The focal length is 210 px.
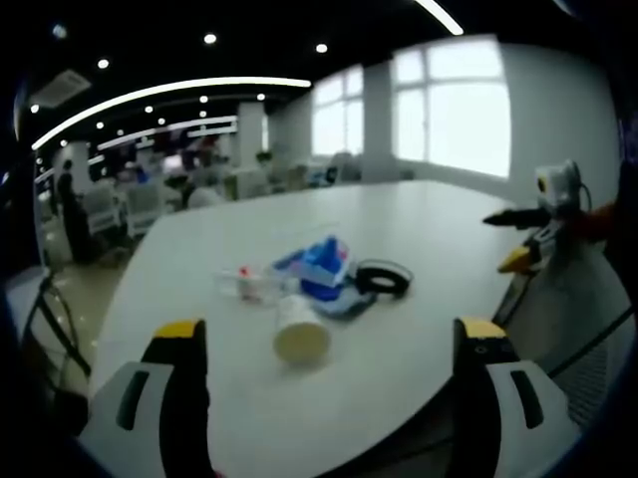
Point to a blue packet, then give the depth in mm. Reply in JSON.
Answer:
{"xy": [321, 267], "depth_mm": 392}

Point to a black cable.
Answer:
[385, 280]

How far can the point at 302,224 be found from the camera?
73.9 centimetres

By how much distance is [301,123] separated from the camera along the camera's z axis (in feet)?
15.353

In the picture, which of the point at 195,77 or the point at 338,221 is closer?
the point at 338,221

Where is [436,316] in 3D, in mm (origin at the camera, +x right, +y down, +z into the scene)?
(184, 140, 307)

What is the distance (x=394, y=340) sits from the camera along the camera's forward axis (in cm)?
27.1

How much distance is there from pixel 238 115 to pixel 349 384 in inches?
236.76

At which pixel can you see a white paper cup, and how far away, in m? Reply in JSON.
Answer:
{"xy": [300, 330], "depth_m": 0.222}

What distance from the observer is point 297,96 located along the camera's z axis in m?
4.562

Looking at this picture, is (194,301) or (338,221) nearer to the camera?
(194,301)

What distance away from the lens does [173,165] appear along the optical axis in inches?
94.78

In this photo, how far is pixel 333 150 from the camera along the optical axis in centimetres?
401.0

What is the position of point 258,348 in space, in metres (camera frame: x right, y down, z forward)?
(-0.097, 0.162, 0.257)

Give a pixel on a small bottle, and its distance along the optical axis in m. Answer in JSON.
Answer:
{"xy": [247, 282], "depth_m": 0.342}

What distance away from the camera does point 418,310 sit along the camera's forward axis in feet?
1.071

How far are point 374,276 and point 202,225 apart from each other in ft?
2.240

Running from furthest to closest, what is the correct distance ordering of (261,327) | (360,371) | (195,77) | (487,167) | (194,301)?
(195,77), (487,167), (194,301), (261,327), (360,371)

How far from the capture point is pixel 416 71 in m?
2.033

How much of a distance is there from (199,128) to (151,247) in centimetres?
590.2

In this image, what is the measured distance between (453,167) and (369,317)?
247.6 cm

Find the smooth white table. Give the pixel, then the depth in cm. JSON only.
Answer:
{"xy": [420, 350], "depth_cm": 24.6}
